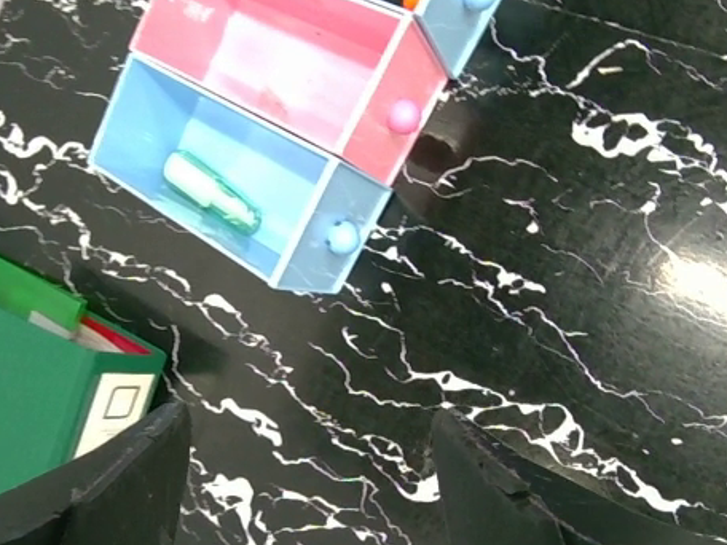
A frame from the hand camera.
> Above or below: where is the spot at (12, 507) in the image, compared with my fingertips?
below
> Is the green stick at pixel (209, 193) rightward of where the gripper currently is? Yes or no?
no
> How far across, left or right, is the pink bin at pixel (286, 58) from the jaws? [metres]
left: 0.02
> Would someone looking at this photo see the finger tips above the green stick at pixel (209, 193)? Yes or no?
no
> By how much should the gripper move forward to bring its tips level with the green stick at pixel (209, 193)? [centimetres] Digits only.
26
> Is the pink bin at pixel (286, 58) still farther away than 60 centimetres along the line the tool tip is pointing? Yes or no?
no
